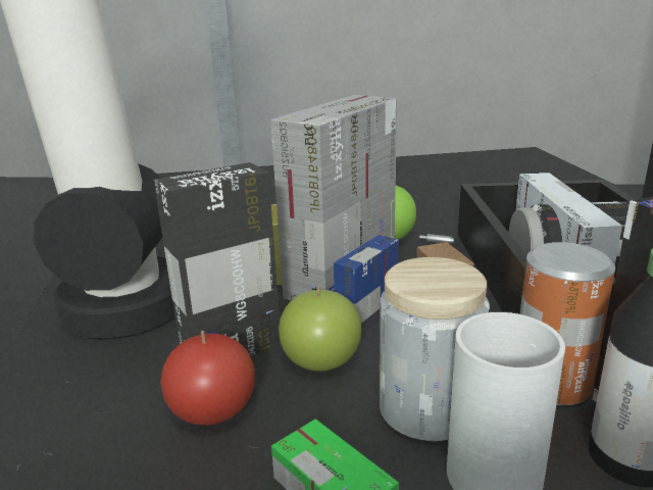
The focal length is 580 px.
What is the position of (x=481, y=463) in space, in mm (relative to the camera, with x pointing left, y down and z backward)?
(-99, 140, -364)

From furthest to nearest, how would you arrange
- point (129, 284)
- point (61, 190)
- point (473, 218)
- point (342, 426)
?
point (473, 218) > point (129, 284) > point (61, 190) > point (342, 426)

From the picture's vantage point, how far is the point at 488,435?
0.35 metres

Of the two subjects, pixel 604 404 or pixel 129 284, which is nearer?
pixel 604 404

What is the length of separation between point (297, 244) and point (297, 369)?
0.458ft

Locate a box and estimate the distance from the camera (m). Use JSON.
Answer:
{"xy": [333, 185], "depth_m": 0.583}

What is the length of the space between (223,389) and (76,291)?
0.26 meters

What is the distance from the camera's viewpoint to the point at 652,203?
0.39m

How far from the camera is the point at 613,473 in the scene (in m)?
0.39

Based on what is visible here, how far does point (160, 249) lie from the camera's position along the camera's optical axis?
79.0 centimetres

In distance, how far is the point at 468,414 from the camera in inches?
14.11

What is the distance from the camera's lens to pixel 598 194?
77.0 centimetres

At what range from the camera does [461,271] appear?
1.399 ft

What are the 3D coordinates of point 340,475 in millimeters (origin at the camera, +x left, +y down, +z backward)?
(-9, 148, -370)

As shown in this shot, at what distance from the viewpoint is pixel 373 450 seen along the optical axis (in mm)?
430

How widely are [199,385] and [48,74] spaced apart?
11.83 inches

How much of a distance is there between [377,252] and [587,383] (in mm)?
234

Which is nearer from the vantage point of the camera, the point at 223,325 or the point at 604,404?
the point at 604,404

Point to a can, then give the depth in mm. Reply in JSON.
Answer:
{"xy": [570, 307], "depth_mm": 426}
